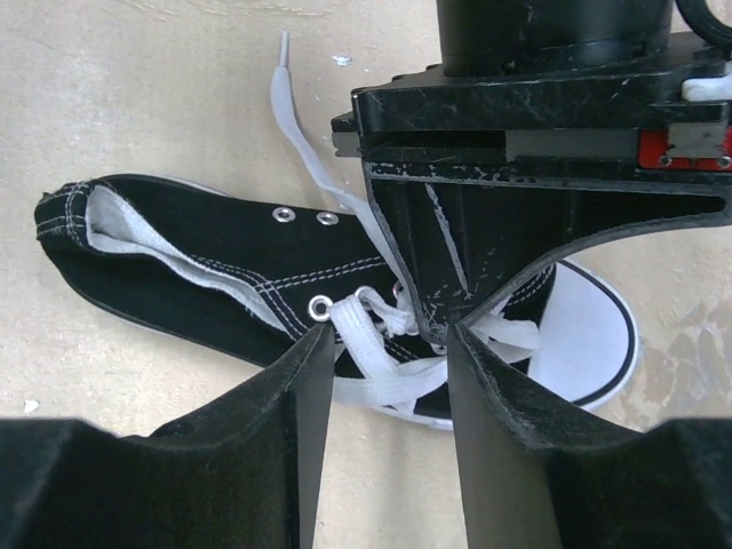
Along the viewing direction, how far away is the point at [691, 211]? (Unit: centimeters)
Approximately 10.2 centimeters.
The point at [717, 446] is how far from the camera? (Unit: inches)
Approximately 1.3 inches.
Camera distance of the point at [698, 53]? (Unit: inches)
Approximately 3.8 inches.
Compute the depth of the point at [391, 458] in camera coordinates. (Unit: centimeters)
Approximately 23.9 centimeters.
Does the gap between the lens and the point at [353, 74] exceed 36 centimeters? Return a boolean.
False
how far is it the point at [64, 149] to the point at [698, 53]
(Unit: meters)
Approximately 0.241 meters.
